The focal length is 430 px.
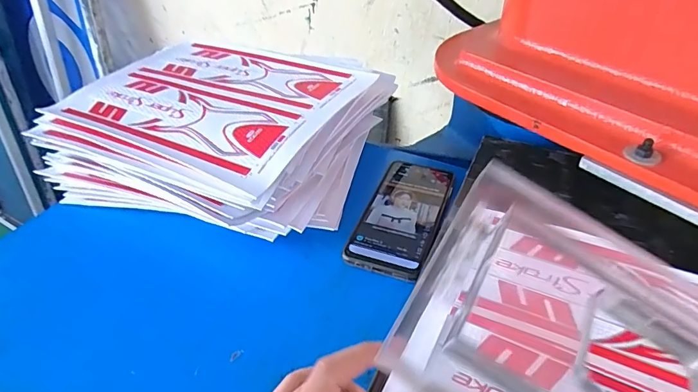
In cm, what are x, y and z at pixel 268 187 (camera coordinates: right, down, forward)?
(-7.4, -0.7, 39.0)

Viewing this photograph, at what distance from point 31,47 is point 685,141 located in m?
2.147

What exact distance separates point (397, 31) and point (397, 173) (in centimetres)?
64.3

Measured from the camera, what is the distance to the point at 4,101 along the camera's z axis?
5.623 ft

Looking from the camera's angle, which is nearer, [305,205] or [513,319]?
[513,319]

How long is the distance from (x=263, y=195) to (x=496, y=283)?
213 mm

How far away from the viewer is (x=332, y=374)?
0.725 feet

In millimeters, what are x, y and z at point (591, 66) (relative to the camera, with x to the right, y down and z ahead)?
(257, -137, 453)

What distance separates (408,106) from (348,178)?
66.8 centimetres

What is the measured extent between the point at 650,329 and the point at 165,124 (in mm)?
461

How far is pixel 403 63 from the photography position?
1.056 meters

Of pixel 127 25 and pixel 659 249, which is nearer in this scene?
pixel 659 249

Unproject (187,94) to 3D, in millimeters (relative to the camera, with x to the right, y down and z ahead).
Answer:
(-193, -121, 512)

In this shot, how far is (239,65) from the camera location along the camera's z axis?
0.570 meters

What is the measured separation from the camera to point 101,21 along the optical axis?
1.404m

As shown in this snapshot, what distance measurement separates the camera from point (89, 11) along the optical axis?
135.9 cm

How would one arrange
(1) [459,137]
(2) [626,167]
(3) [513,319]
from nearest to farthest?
(3) [513,319] < (2) [626,167] < (1) [459,137]

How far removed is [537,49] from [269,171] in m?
0.337

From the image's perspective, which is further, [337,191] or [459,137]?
[459,137]

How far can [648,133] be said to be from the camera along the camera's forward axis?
0.381 metres

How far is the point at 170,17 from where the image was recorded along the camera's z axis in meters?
1.458

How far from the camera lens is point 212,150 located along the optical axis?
16.85 inches

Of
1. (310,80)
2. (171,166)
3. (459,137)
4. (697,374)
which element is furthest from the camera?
(459,137)
